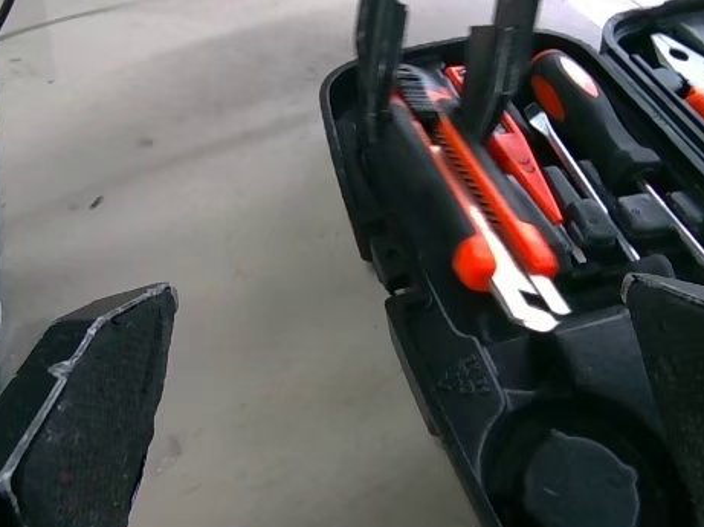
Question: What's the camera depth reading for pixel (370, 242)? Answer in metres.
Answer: 0.216 metres.

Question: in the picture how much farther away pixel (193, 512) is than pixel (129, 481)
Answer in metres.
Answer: 0.103 metres.

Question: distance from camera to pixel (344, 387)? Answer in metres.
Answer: 0.205 metres.

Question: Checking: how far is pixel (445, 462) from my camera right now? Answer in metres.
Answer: 0.188 metres.

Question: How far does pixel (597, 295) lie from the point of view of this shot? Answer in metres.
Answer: 0.209 metres.

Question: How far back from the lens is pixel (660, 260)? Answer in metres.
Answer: 0.204 metres.

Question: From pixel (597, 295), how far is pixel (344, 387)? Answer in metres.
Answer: 0.092 metres.

